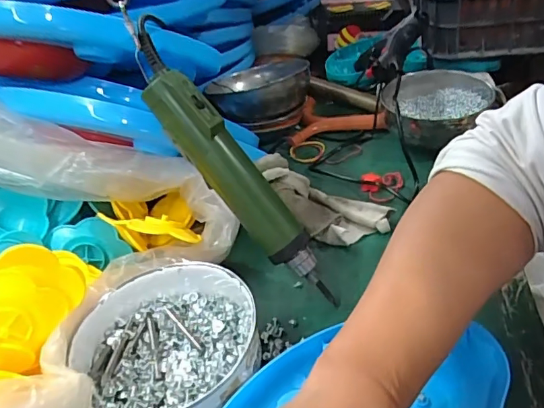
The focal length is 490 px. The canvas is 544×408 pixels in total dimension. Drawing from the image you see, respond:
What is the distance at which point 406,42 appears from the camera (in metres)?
0.657

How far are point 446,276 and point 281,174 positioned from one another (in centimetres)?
26.1

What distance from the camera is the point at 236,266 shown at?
0.500m

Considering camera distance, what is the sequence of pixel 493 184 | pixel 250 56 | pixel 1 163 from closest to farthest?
pixel 493 184
pixel 1 163
pixel 250 56

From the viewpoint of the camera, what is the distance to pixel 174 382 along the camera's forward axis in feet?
1.297

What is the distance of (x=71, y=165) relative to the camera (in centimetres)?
45.9

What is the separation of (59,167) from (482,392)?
393 mm

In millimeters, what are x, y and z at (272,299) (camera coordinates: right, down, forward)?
(2, 91, 466)

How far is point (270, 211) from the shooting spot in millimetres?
425

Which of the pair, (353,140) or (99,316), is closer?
(99,316)

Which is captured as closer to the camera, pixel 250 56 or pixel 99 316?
pixel 99 316

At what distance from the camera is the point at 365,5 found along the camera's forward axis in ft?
2.618

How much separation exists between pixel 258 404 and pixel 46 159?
0.284 meters

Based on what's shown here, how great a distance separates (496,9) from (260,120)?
35.2 cm

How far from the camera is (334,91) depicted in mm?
718

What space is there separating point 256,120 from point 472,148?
1.223 ft

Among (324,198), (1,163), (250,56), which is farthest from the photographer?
(250,56)

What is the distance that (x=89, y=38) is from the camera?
1.440 ft

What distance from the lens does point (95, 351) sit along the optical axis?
413 millimetres

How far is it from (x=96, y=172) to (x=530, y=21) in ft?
1.880

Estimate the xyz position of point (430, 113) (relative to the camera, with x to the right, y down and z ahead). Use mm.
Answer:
(212, -121, 627)

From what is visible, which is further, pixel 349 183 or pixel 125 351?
pixel 349 183

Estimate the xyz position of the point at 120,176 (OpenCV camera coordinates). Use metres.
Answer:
(-0.136, -0.026, 0.466)
